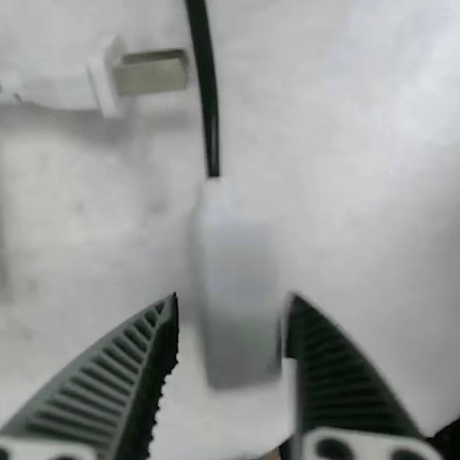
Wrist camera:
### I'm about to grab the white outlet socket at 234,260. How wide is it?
Approximately 3 cm.

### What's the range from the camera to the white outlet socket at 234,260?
Approximately 12 cm.

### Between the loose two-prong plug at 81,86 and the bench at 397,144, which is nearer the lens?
The loose two-prong plug.

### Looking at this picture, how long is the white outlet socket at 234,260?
Approximately 6 cm.

